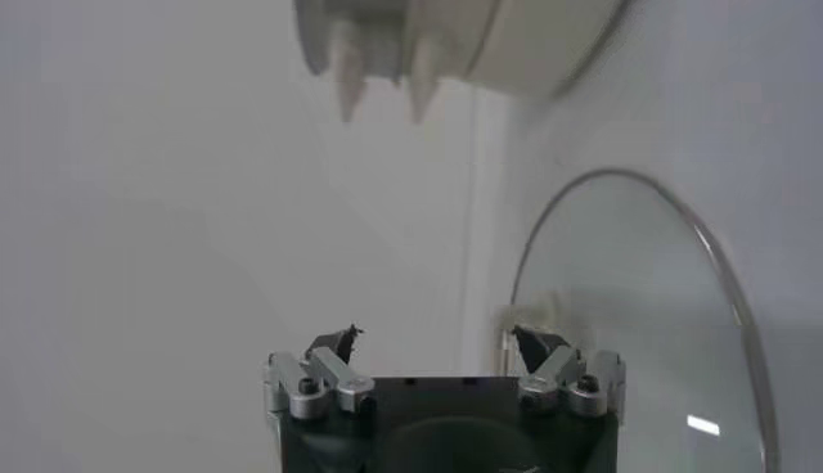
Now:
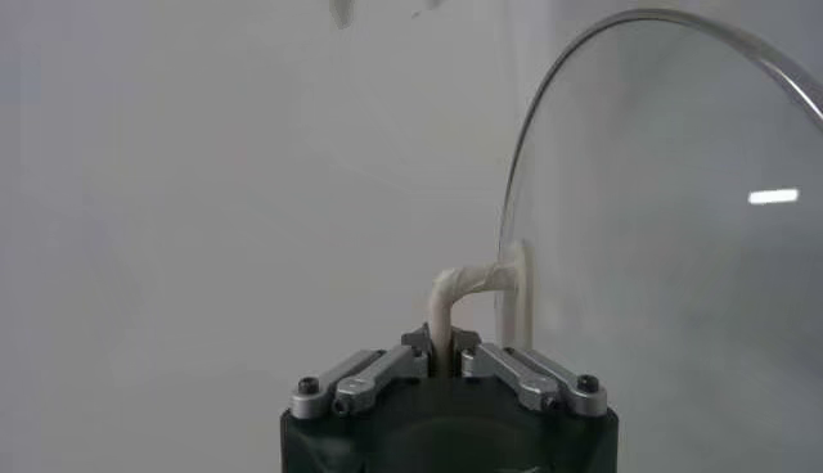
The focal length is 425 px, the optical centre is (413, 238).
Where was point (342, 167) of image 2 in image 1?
[301, 213]
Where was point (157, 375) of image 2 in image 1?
[81, 378]
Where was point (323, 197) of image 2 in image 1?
[279, 236]
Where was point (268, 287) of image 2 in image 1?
[211, 309]
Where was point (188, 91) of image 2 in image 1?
[173, 120]
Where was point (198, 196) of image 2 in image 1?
[162, 214]
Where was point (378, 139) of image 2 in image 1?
[337, 195]
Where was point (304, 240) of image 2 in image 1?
[253, 272]
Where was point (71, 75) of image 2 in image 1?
[61, 81]
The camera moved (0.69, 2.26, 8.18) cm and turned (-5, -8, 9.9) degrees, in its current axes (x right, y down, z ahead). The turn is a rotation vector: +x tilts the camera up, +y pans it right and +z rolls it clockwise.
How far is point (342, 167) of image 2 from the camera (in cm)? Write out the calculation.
Match in image 1: (301, 213)
Lens distortion: small
Without the rotation = (301, 213) rotated by (5, 8, -9.9) degrees = (356, 191)
Shift in y = 191 - 167 = 24 px
Pixels from centre = 191 - 238 = -47 px
Depth = (focal length * move down - pixels from centre * move ahead) / shift = (425 * 2.26 - (-47) * 8.18) / 24 = (960.5 - (-384.46)) / 24 = 1344.96 / 24 = 56.0 cm
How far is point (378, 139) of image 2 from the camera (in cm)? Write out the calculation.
Match in image 1: (337, 195)
Lens distortion: small
Without the rotation = (337, 195) rotated by (5, 8, -9.9) degrees = (387, 167)
Shift in y = 167 - 139 = 28 px
Pixels from centre = 167 - 238 = -71 px
Depth = (focal length * move down - pixels from centre * move ahead) / shift = (425 * 2.26 - (-71) * 8.18) / 28 = (960.5 - (-580.78)) / 28 = 1541.28 / 28 = 55.0 cm
